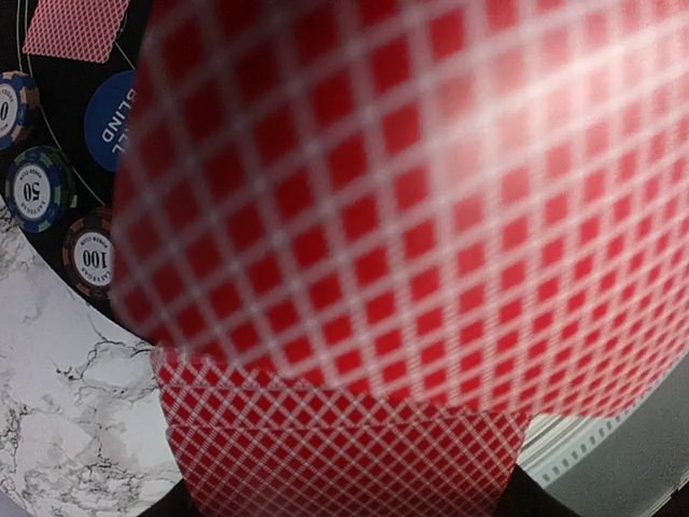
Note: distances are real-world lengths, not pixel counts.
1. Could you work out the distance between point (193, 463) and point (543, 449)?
That's roughly 292 millimetres.
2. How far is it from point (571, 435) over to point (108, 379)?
My estimate is 348 millimetres.
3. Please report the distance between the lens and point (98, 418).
Its depth is about 186 millimetres.
